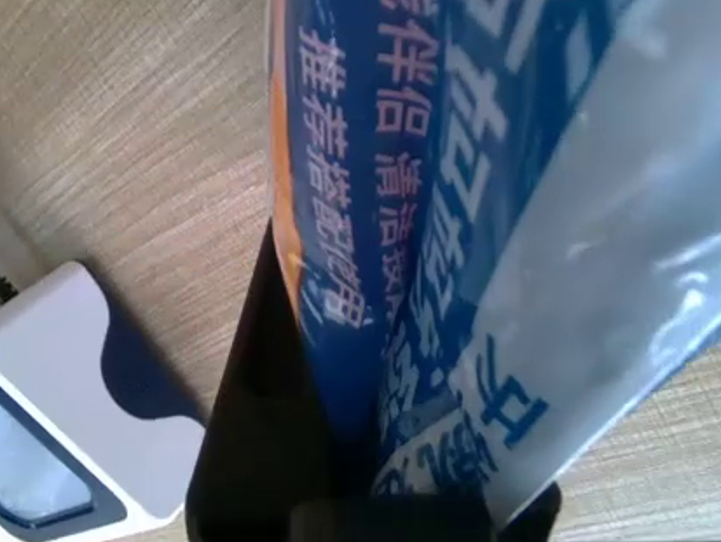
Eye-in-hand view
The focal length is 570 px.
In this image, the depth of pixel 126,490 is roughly 7.7 in.
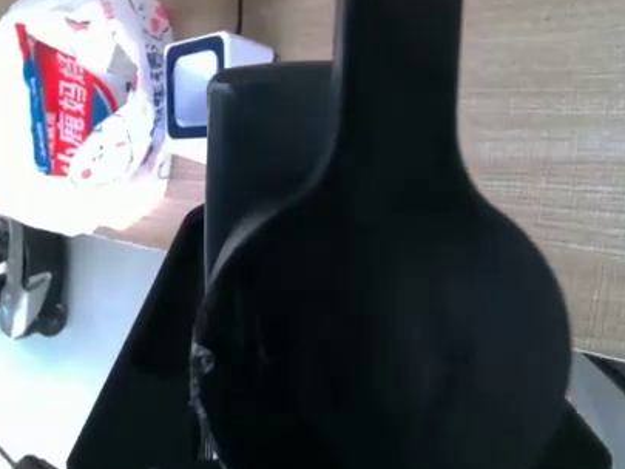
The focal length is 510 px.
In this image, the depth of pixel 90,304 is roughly 76.4 in.
